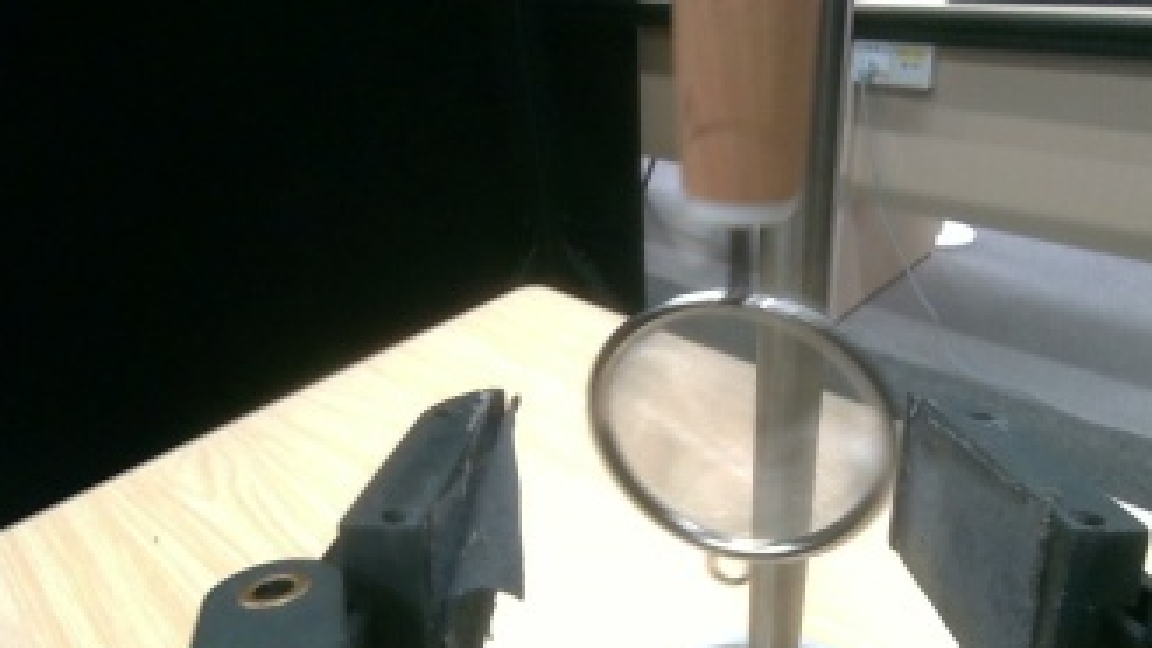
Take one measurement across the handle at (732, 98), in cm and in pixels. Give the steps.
Actual size ≈ 2.0 cm
Edges: (681, 98), (810, 98)
Apparent size = 810 - 681 = 129 px
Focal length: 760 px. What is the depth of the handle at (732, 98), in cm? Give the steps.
Distance from the camera = focal length × actual size / apparent size = 760 × 2.0 / 129 = 11.8 cm
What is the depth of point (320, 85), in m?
1.12
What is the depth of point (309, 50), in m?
1.09
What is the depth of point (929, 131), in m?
1.64
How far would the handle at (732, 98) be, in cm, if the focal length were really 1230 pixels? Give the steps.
Distance from the camera = focal length × actual size / apparent size = 1230 × 2.0 / 129 = 19.1 cm
